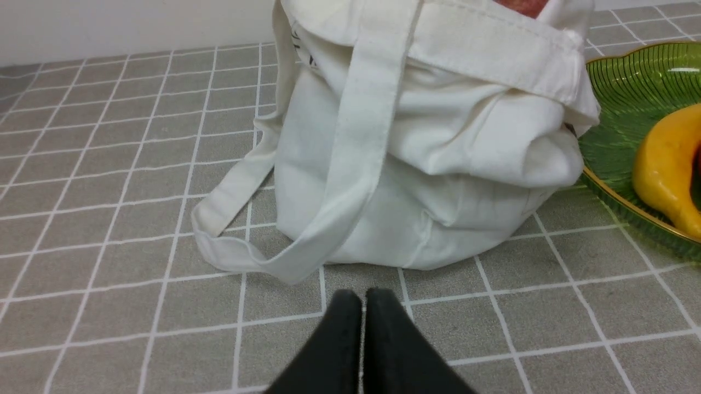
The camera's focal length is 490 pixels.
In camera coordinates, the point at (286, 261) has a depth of 0.23m.
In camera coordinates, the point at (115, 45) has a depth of 0.54m.
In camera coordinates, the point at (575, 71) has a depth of 0.21m.
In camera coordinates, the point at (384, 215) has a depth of 0.26m.
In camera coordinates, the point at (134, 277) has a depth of 0.31m.
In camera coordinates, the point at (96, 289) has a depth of 0.30m.
